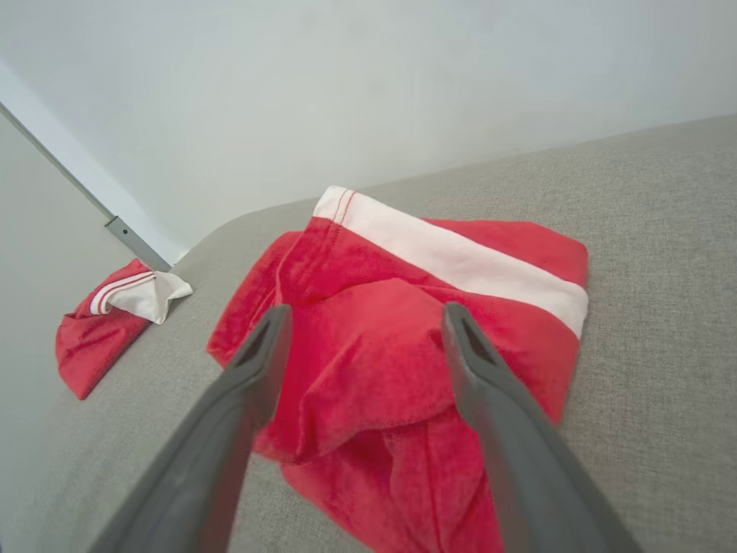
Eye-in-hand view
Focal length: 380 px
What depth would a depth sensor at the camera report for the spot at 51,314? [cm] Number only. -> 87.9
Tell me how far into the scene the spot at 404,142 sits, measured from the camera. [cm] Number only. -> 55.7
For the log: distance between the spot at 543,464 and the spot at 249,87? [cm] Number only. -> 67.3
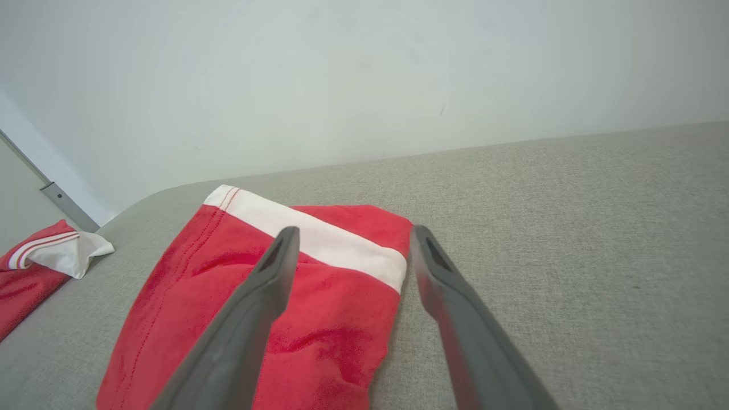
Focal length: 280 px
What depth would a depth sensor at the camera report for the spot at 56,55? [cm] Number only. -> 59.9
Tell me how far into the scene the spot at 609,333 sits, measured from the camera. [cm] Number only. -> 13.4
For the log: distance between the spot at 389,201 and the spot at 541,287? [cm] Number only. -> 13.5
